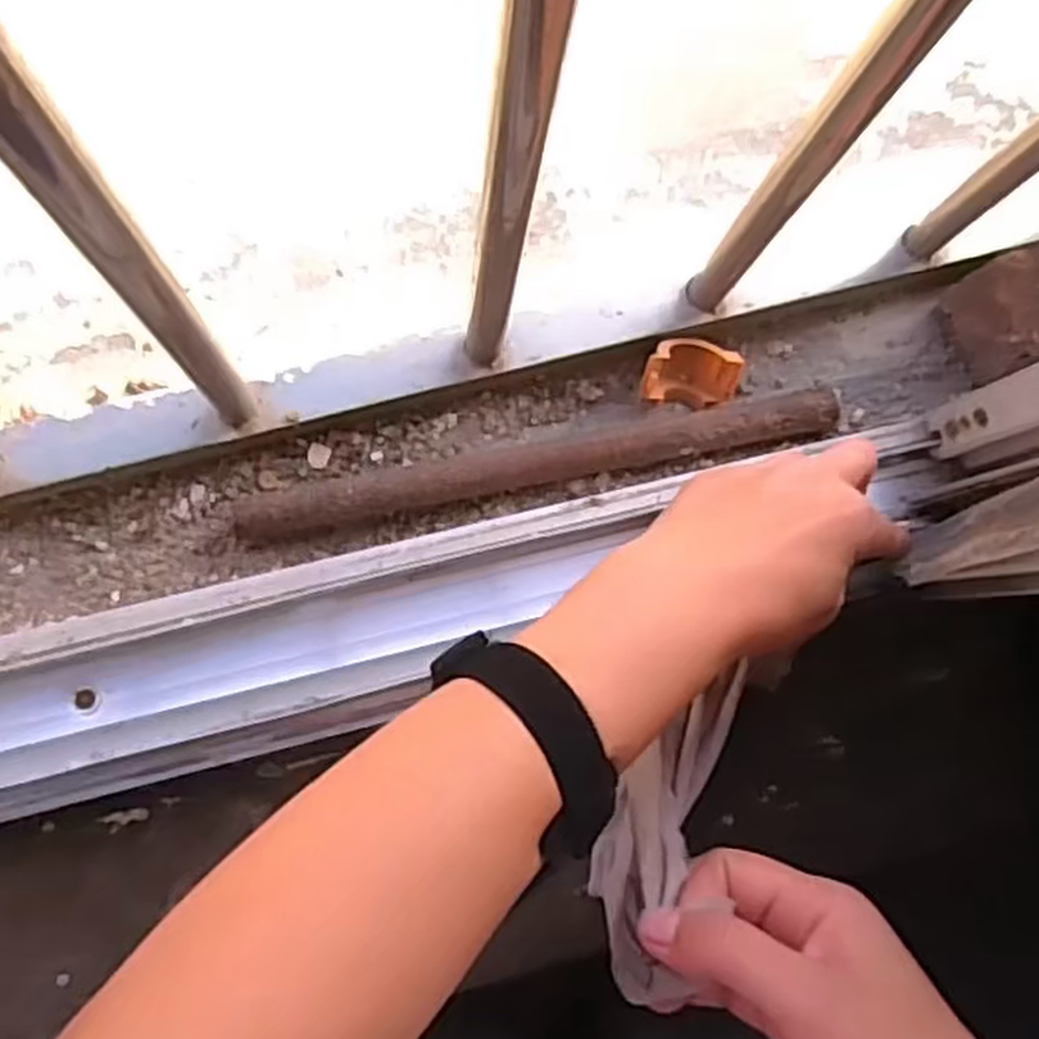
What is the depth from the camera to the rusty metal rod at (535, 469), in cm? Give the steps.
Edges: (229, 522), (836, 404)
Actual size parallel to the image plane: about 30.8 cm
Size in pixels = sqrt((836 - 229)^2 + (522 - 404)^2) = 618 px
Focal length: about 950 px
Distance from the camera = focal length * actual size / size in pixels = 950 * 30.8 / 618 = 47.3 cm
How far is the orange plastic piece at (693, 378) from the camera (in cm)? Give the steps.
Edges: (643, 373), (743, 373)
Actual size parallel to the image plane: about 5.1 cm
Size in pixels = 743 - 643 = 100 px
Distance from the camera = focal length * actual size / size in pixels = 950 * 5.1 / 100 = 48.5 cm
